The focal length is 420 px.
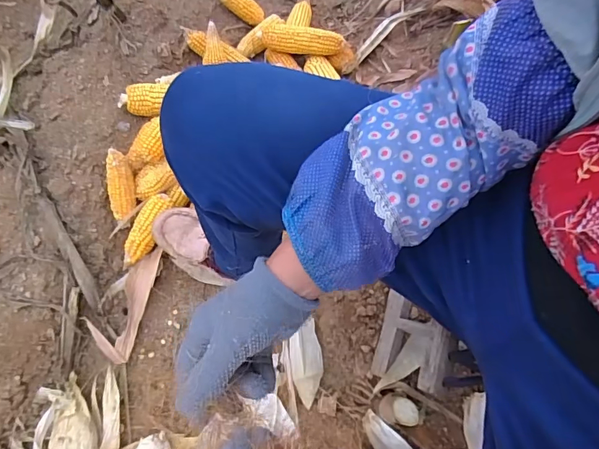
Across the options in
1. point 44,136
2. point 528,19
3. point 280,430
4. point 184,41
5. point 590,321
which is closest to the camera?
point 528,19

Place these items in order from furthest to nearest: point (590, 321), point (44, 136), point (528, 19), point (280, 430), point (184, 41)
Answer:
point (184, 41) → point (44, 136) → point (280, 430) → point (590, 321) → point (528, 19)

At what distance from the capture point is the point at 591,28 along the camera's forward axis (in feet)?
0.633

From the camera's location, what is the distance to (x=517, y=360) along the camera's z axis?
301 millimetres

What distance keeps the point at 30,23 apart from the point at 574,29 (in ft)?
3.896

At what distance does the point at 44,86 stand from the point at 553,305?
95.5cm

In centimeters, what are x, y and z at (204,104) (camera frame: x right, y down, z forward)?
(-8.0, -10.1, 33.8)

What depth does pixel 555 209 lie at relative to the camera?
0.782ft

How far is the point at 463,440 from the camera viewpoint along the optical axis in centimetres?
60.3

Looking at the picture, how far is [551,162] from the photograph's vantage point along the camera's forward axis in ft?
0.793

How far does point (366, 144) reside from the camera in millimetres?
314

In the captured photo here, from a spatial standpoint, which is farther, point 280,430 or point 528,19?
point 280,430

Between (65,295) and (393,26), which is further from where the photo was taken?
(393,26)

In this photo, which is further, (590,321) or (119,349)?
(119,349)

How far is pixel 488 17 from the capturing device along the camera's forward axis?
0.904ft

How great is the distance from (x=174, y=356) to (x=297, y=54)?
25.56 inches

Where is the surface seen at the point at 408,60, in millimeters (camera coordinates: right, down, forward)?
(215, -329, 822)

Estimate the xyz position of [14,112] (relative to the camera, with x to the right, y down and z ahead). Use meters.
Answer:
(-0.552, -0.218, 0.765)

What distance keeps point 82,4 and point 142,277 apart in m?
0.778

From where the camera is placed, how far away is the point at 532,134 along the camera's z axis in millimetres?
261

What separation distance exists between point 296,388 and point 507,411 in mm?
383

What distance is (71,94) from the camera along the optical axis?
2.544 ft

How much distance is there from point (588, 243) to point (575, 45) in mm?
96
